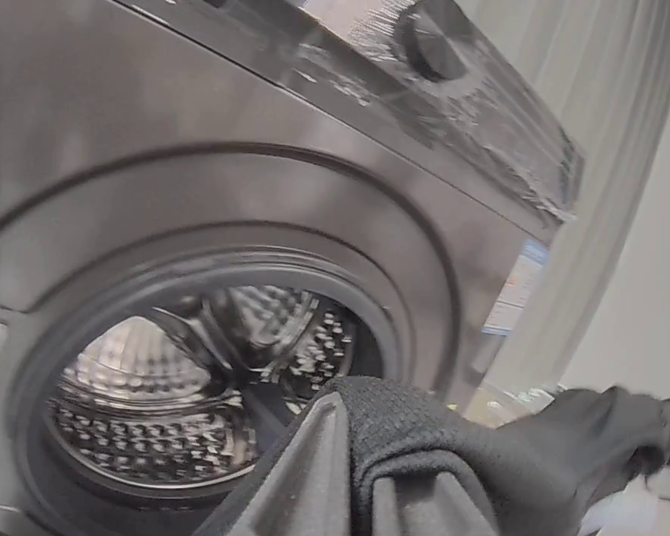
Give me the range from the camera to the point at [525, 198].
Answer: 34.6 centimetres
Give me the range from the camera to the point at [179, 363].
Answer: 58.4 centimetres
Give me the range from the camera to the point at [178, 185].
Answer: 20.4 centimetres
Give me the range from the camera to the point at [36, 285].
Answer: 18.8 centimetres
